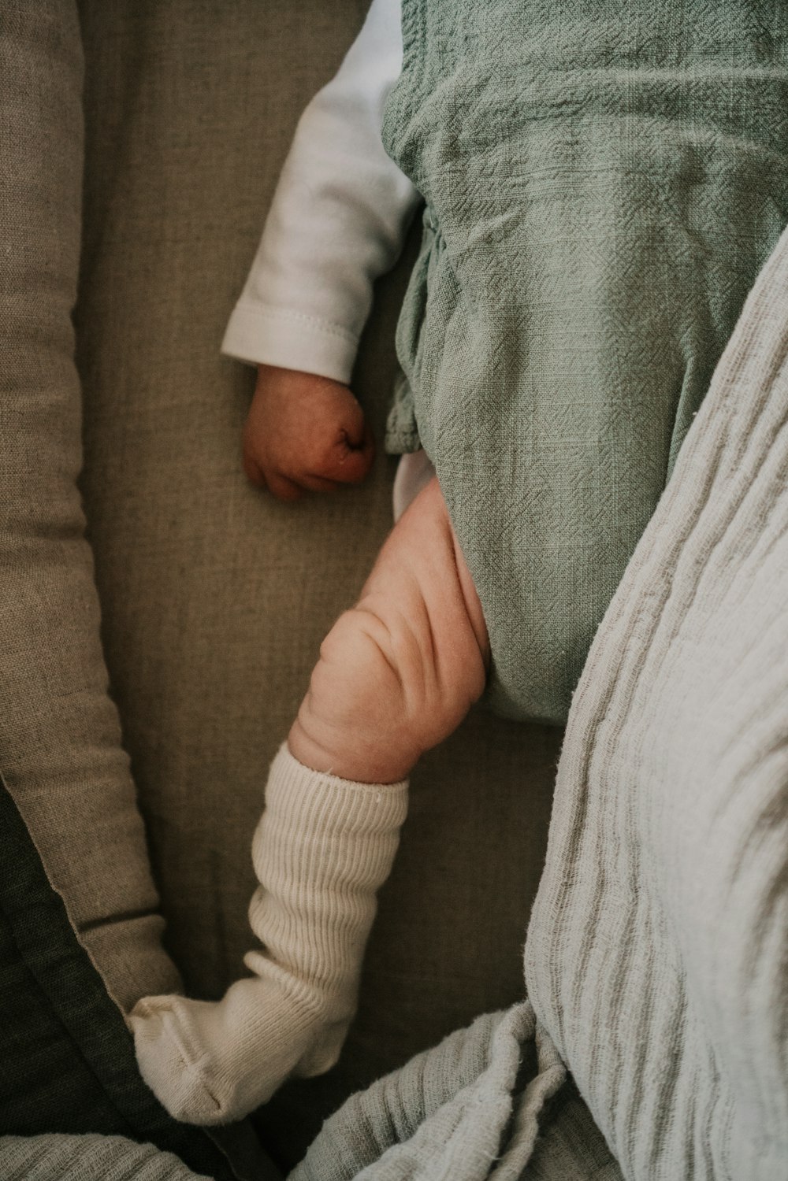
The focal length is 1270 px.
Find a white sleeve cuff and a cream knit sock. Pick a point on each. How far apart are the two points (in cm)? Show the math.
White sleeve cuff: pixel (290, 340), depth ≈ 41.4 cm
Cream knit sock: pixel (295, 956), depth ≈ 38.1 cm
Gap in the image plane ≈ 19.1 cm
Depth gap = 41.4 − 38.1 = 3.3 cm
Straight-line distance = √(gap in the image plane² + depth gap²) = √(19.1² + 3.3²) = 19.4 cm
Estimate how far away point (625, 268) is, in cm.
34.8
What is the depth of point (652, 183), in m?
0.35
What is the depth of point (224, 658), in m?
0.43
